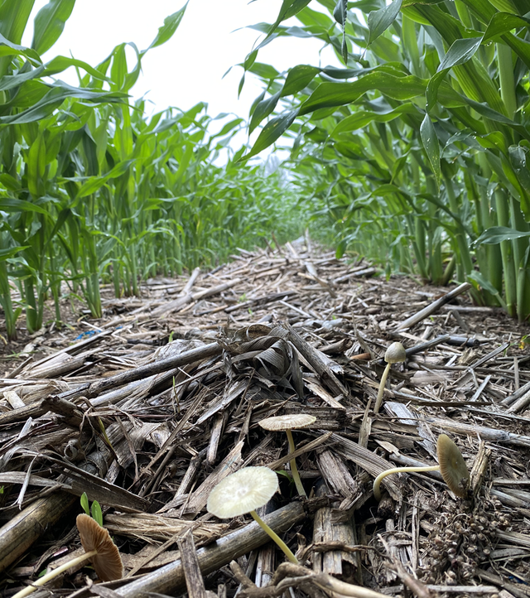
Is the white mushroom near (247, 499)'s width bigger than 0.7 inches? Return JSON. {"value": true}
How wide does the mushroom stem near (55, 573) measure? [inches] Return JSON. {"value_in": 0.2}
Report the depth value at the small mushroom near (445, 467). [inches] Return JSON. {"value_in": 12.8}
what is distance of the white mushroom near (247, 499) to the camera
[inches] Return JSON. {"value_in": 11.2}
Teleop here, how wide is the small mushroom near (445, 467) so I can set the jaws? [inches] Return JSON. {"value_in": 1.7}
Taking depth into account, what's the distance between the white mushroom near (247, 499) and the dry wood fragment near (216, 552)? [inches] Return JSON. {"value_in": 2.9}
